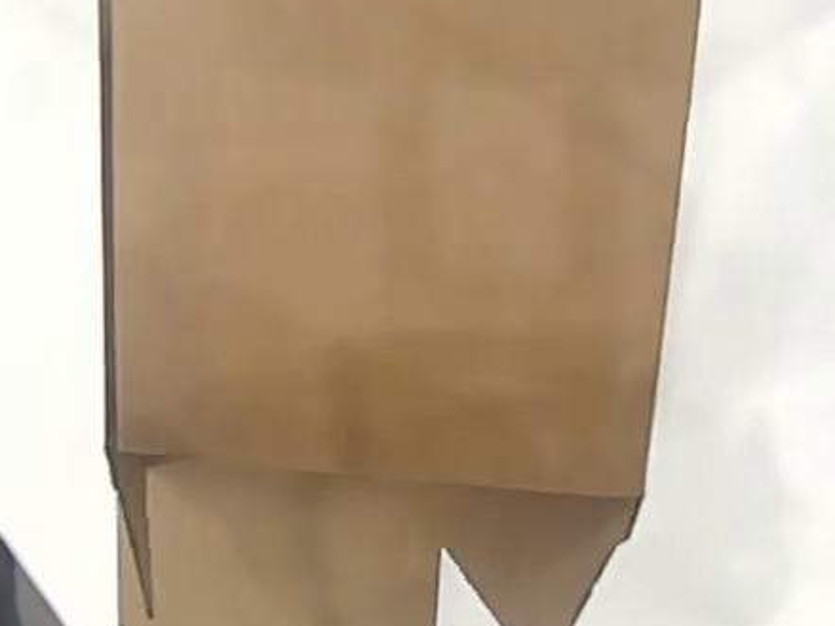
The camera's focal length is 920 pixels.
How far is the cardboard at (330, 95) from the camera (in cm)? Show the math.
Physical size ≈ 7.9 cm
Edge pixels: (106, 90), (688, 105)
Size in the image = √((688 − 106)² + (105 − 90)²) = 582 px
Depth = focal length × physical size / size in the image = 920 × 7.9 / 582 = 12.5 cm
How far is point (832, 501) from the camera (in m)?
0.338
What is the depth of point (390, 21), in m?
0.119
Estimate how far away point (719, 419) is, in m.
0.351
